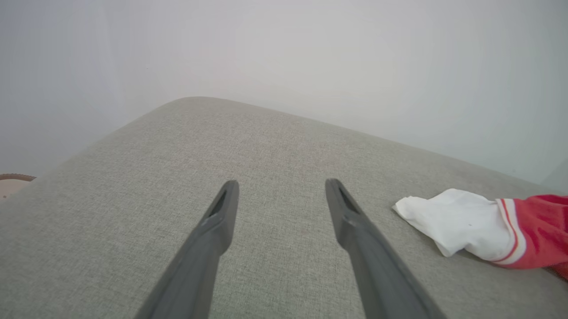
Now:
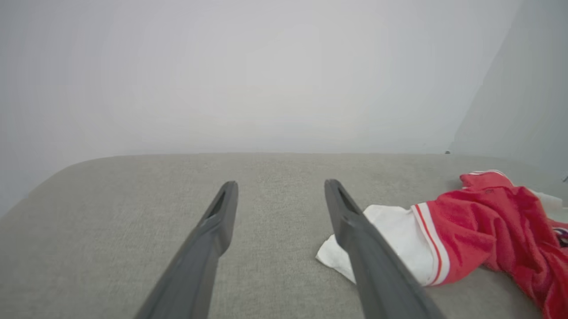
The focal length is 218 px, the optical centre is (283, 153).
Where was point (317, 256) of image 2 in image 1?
[395, 206]
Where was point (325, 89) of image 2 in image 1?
[420, 87]
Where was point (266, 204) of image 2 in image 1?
[350, 160]
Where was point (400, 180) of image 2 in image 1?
[483, 183]
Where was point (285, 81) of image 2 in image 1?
[383, 70]
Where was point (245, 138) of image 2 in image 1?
[327, 114]
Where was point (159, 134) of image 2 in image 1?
[258, 90]
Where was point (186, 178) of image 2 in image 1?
[283, 124]
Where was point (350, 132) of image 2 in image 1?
[431, 138]
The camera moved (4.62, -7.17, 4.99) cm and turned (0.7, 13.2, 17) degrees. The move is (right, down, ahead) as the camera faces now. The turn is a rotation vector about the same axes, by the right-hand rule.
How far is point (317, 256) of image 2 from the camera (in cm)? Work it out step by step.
Same point in image 1: (395, 206)
Lens distortion: small
With the camera's turn undone = (395, 206) rotated by (-0.7, -13.2, -17) degrees = (348, 179)
Shift in y = 179 − 256 = -77 px
Pixels from centre = 179 − 153 = 26 px
Depth = (focal length × move down − pixels from centre × move ahead) ÷ shift = (218 × (-7.17) − 26 × 4.99) ÷ (-77) = (-1563.06 − 129.74) ÷ (-77) = -1692.8 ÷ (-77) = 22.0 cm
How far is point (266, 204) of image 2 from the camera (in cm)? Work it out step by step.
Same point in image 1: (350, 160)
Lens distortion: small
With the camera's turn undone = (350, 160) rotated by (-0.7, -13.2, -17) degrees = (298, 150)
Shift in y = 150 − 204 = -54 px
Pixels from centre = 150 − 153 = -3 px
Depth = (focal length × move down − pixels from centre × move ahead) ÷ shift = (218 × (-7.17) − (-3) × 4.99) ÷ (-54) = (-1563.06 − (-14.97)) ÷ (-54) = -1548.09 ÷ (-54) = 28.7 cm
